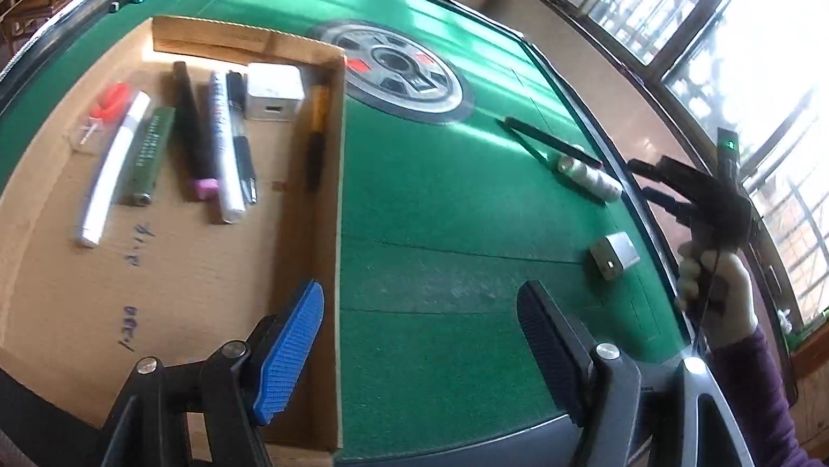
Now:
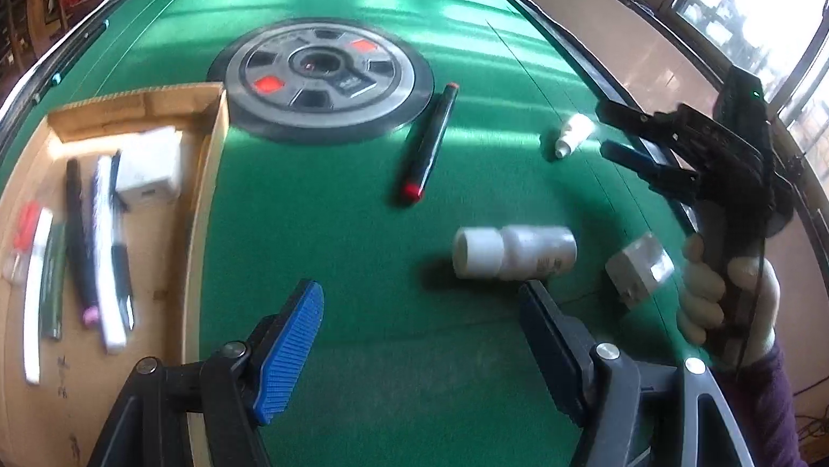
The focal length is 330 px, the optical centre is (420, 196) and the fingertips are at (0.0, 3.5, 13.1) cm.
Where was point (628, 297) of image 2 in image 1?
[607, 269]
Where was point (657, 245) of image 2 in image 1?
[628, 240]
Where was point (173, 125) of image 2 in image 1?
[293, 66]
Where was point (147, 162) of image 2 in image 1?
[279, 83]
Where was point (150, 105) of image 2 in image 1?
[273, 44]
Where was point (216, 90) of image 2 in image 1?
[338, 52]
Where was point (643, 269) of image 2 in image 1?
[620, 253]
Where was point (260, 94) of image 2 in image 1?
[353, 70]
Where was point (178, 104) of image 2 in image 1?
[298, 52]
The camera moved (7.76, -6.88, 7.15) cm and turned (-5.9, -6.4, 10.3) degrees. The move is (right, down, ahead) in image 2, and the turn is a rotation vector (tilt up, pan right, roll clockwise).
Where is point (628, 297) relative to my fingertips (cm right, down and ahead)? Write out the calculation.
Same point in image 1: (607, 269)
Lens distortion: too large to triangulate
Depth by eye ≈ 21.1 cm
Right of the camera ≈ 16.3 cm
Down from the camera ≈ 7.9 cm
From the fingertips = (right, down, depth) - fingertips = (16.3, 7.9, 21.1) - (0.0, 3.5, 13.1) = (16.3, 4.4, 8.0) cm
Would the fingertips close on that exact spot? no
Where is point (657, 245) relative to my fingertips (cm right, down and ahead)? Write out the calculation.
Same point in image 1: (628, 240)
Lens distortion: too large to triangulate
Depth by eye ≈ 22.9 cm
Right of the camera ≈ 20.6 cm
Down from the camera ≈ 4.3 cm
From the fingertips = (right, down, depth) - fingertips = (20.6, 4.3, 22.9) - (0.0, 3.5, 13.1) = (20.6, 0.8, 9.8) cm
Would the fingertips close on that exact spot? no
